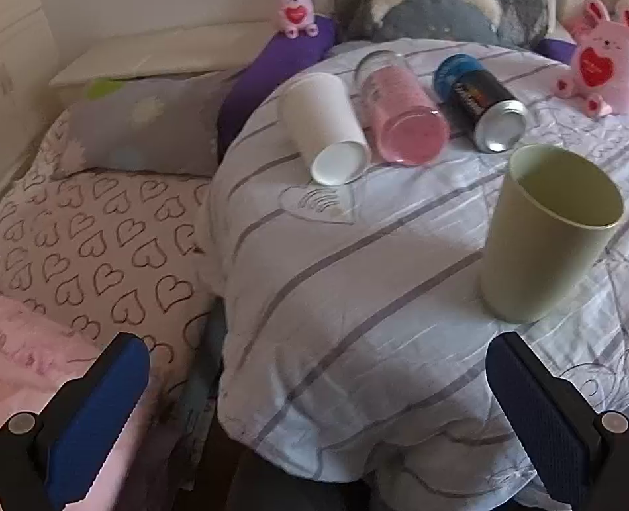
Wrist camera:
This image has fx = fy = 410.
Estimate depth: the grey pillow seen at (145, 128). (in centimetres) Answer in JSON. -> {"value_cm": 104.0}
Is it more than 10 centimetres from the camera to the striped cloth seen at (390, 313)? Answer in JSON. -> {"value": true}
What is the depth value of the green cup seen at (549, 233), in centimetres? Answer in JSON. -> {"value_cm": 18.7}
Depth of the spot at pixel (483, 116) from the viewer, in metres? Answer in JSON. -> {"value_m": 0.339}
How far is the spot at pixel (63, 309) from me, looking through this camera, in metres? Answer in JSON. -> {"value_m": 0.805}
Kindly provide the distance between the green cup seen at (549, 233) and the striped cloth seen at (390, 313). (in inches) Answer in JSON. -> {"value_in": 4.7}
